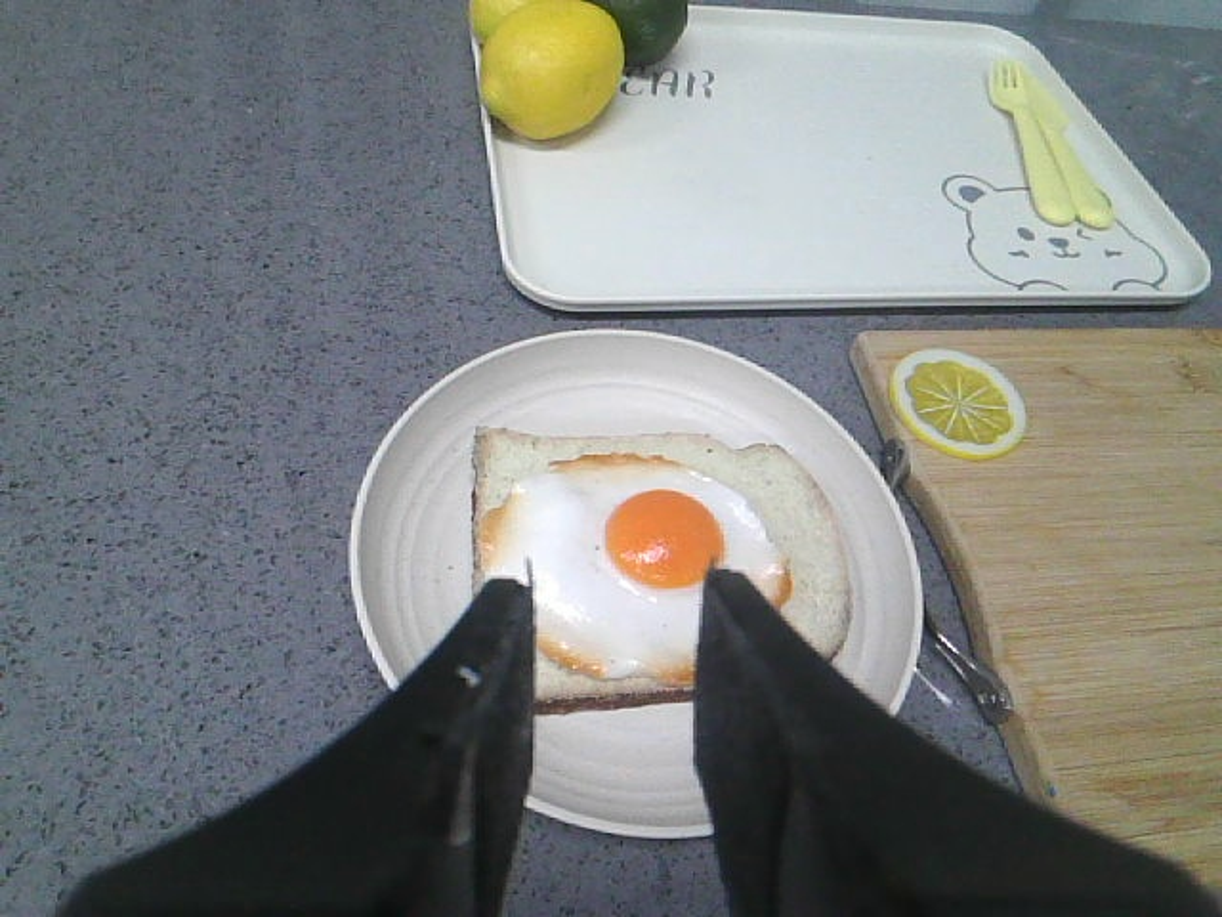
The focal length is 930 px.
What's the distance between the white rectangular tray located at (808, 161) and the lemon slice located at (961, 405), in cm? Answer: Around 19.6 centimeters
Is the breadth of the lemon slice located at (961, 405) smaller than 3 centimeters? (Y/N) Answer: N
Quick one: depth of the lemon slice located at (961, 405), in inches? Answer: Around 15.7 inches
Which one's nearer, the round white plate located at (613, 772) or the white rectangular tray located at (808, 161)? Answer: The round white plate
